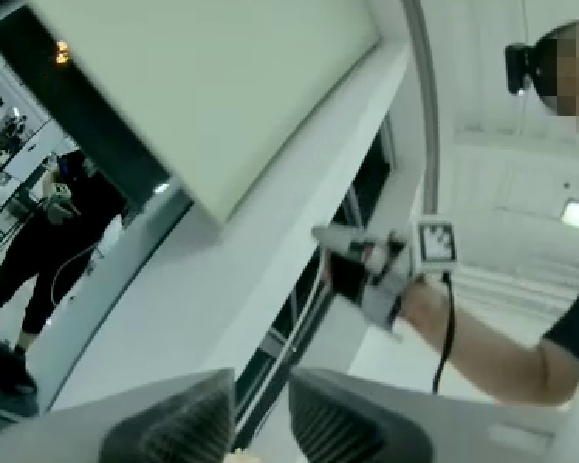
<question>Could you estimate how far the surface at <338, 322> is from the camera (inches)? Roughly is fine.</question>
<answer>41 inches</answer>
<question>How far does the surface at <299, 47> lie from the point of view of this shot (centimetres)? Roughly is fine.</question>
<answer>56 centimetres</answer>
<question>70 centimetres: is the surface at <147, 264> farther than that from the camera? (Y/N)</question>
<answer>N</answer>
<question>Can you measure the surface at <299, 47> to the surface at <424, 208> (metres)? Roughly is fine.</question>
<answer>1.82 metres</answer>
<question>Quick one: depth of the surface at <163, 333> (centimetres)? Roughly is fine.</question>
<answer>33 centimetres</answer>
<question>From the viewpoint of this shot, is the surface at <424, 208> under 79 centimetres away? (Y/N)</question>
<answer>N</answer>
